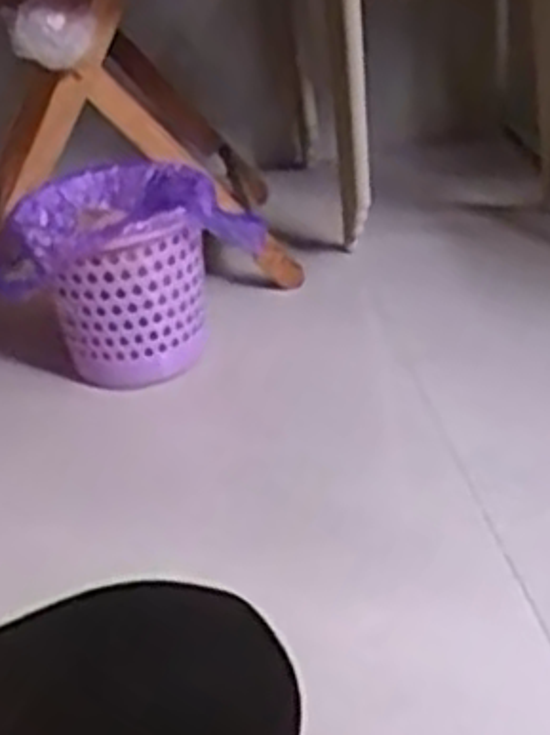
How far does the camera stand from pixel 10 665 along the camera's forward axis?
495 millimetres

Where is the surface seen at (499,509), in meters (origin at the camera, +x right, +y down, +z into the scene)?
(0.223, 0.141, 1.183)

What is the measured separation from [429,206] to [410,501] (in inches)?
26.77

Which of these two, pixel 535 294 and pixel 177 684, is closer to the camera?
pixel 177 684

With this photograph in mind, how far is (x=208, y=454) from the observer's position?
4.418 ft

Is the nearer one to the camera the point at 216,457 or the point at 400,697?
the point at 400,697

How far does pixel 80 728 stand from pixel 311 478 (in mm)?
793

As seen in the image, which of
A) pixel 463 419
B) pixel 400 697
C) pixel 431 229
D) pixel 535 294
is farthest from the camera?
pixel 431 229

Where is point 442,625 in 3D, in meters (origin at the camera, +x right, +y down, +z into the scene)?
(0.151, 0.232, 1.079)

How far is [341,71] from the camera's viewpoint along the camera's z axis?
148.1 cm

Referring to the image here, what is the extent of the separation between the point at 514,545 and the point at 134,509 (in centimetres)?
40.7

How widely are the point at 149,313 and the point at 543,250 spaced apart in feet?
1.881

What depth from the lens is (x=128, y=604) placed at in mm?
511

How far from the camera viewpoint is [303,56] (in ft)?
5.547

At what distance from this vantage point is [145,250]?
134.5cm

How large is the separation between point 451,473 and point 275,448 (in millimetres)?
207

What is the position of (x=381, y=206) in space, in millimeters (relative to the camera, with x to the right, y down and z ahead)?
(162, -245, 1800)

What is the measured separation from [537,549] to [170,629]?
2.267 feet

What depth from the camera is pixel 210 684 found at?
1.680ft

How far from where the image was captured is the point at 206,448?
1.358 meters

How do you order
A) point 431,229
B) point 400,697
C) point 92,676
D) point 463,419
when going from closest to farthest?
point 92,676 < point 400,697 < point 463,419 < point 431,229

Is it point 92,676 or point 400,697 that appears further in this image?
point 400,697

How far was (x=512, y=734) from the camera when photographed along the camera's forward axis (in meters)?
0.973
